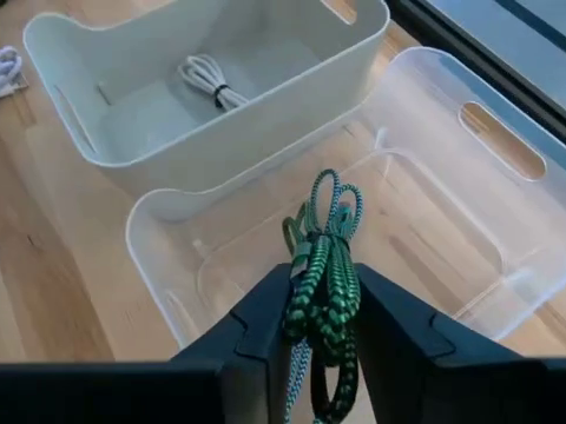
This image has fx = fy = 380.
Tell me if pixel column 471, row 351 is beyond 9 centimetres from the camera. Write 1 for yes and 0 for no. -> 0
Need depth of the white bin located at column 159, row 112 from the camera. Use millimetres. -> 301
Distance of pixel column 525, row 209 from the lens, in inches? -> 10.0
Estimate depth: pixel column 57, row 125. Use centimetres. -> 30.5
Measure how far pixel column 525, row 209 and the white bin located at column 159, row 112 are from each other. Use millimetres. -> 274
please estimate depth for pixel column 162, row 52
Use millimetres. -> 300
